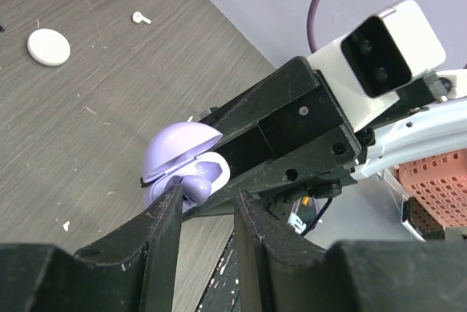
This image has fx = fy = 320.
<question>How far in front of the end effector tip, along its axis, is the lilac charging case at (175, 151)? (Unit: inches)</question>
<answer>0.4</answer>
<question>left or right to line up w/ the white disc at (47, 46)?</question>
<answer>left</answer>
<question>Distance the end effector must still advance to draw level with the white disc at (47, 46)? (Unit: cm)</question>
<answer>27.6</answer>
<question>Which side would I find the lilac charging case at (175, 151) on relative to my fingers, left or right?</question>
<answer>left</answer>
